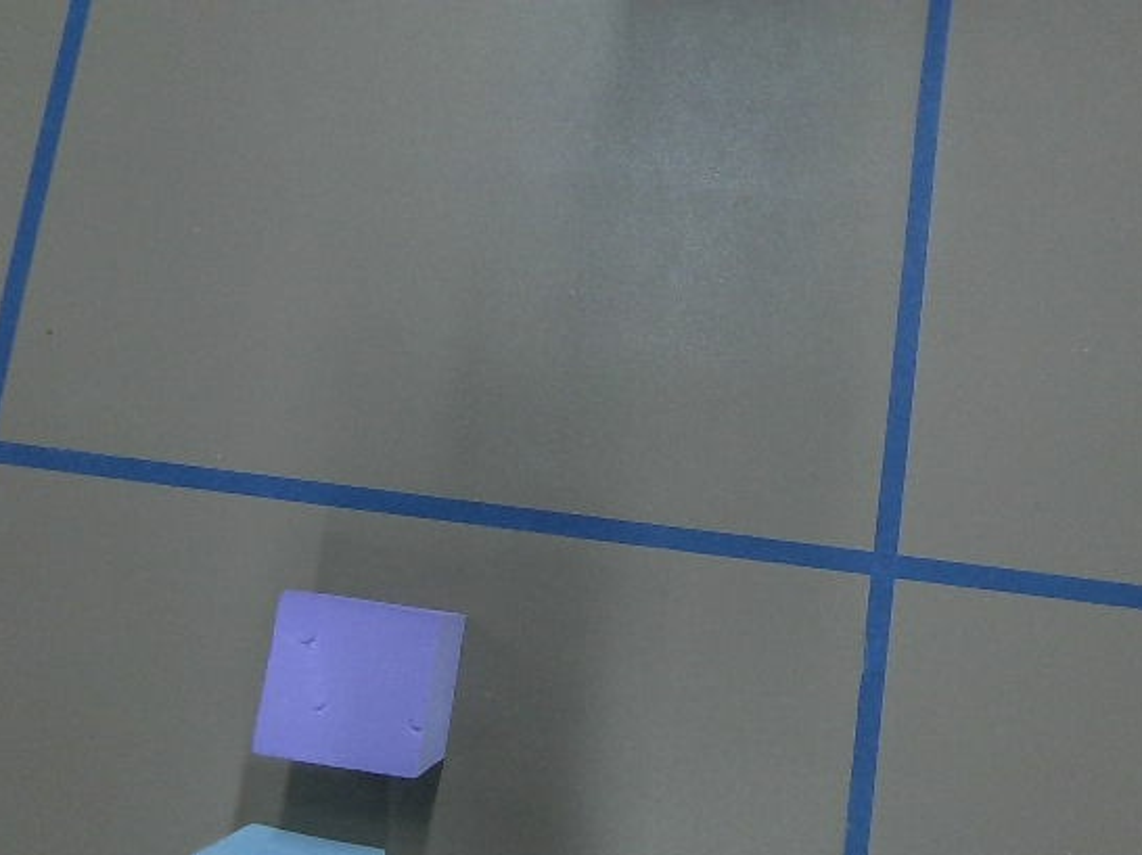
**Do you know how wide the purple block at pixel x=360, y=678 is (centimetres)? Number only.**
7.2

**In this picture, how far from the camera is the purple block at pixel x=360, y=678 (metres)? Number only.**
0.352

